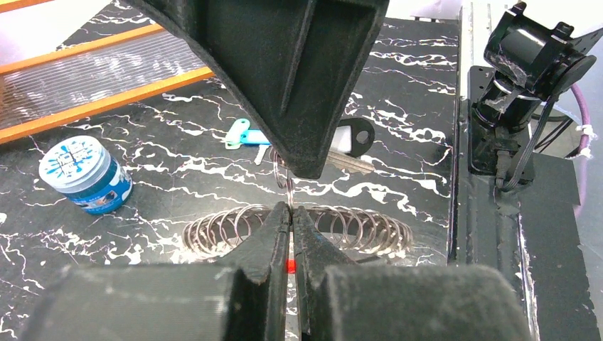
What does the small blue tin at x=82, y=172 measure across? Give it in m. 0.061
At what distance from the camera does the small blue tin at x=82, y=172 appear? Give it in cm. 31.1
